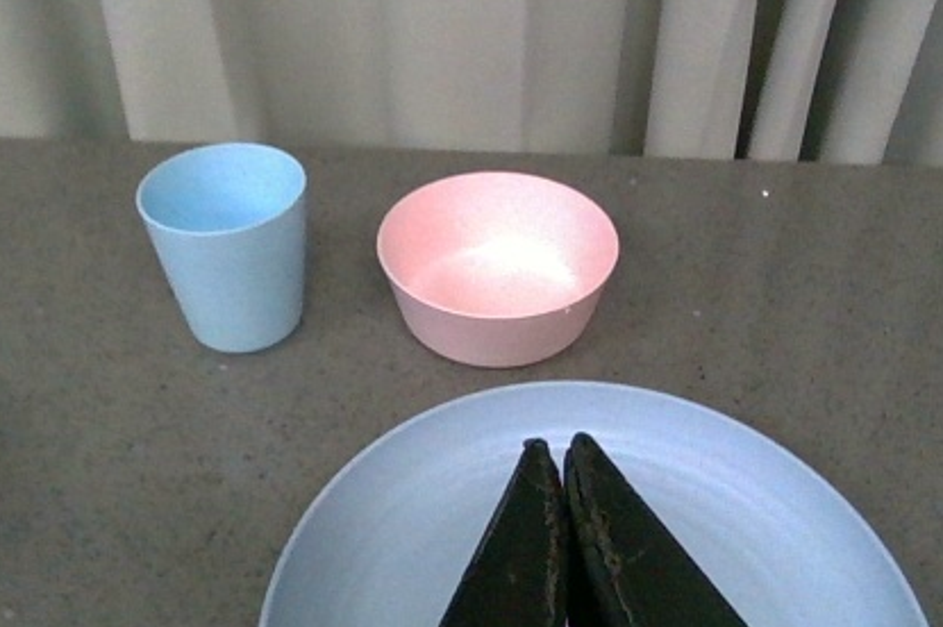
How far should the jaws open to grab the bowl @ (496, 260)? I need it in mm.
114 mm
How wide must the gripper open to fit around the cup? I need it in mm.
It's about 66 mm across.
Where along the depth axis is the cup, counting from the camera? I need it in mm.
460 mm.
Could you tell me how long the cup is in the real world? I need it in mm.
I'd put the cup at 103 mm.
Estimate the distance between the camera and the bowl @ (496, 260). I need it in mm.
504 mm.
